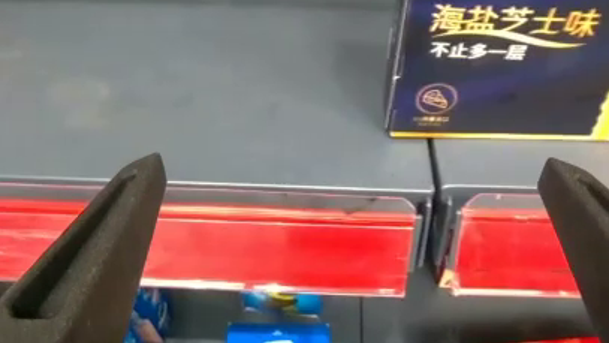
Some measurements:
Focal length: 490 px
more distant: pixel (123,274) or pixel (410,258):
Pixel (410,258)
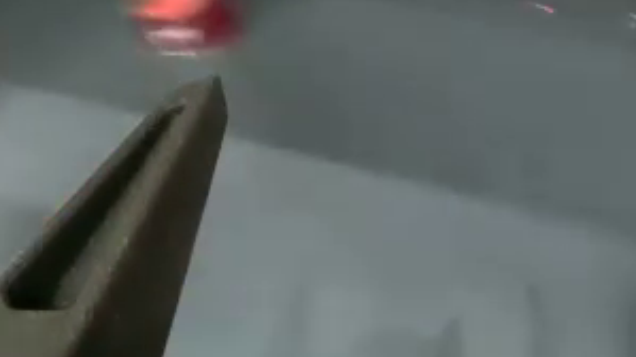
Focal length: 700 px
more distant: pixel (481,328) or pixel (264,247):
Pixel (264,247)
